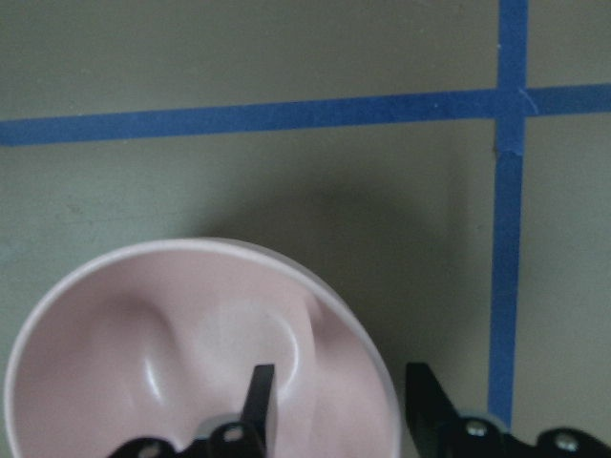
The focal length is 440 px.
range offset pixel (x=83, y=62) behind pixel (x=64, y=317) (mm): 23
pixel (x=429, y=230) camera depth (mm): 171
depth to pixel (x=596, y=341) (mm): 175
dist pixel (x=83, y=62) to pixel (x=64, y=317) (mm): 96
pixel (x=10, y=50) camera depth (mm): 170
